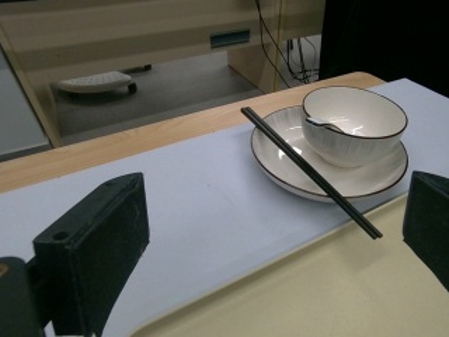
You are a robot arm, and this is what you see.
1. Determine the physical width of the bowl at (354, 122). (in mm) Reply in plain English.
The width across the bowl at (354, 122) works out to 110mm.
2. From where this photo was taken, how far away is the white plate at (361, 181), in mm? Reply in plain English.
The estimated depth of the white plate at (361, 181) from the camera is 340mm.
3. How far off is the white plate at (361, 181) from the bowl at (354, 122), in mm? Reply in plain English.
Measured in 3D, the distance from the bowl at (354, 122) to the white plate at (361, 181) is 83mm.
